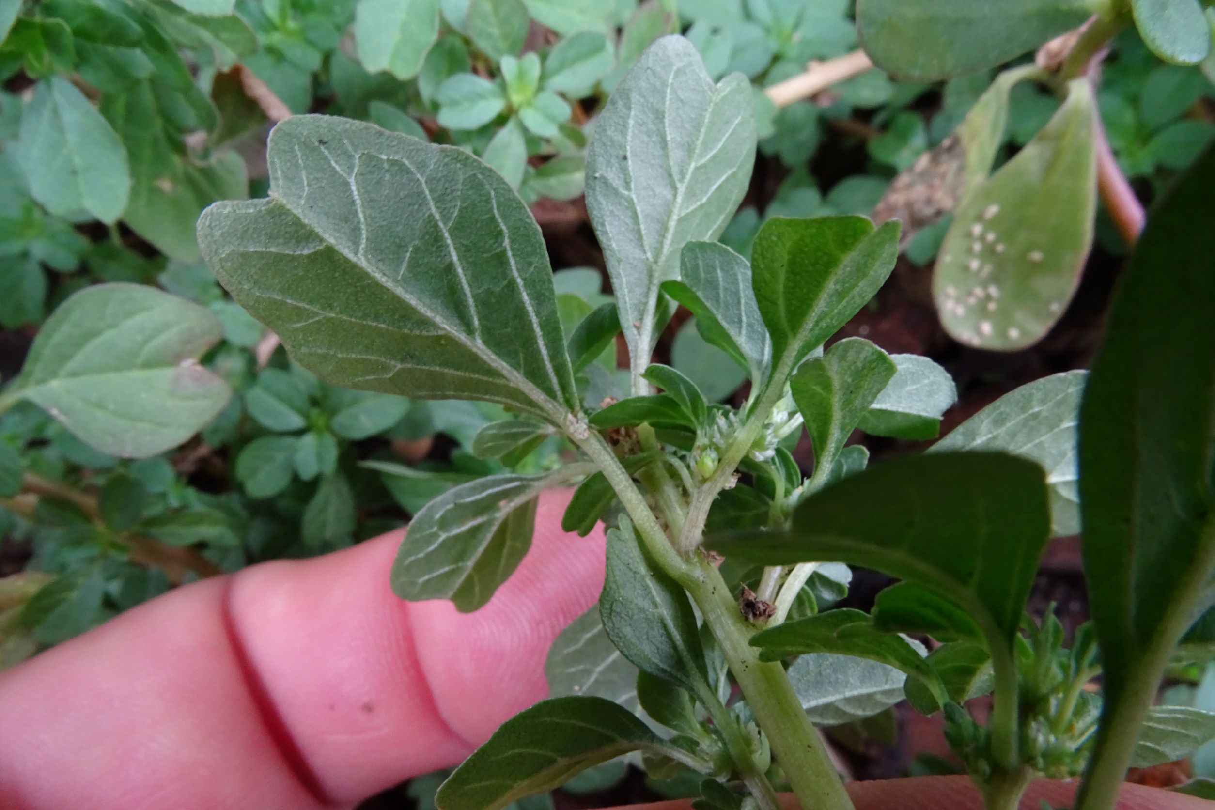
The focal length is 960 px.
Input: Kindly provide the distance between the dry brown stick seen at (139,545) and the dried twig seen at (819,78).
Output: 8.9 centimeters
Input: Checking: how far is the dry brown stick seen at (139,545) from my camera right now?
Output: 10.0 centimeters
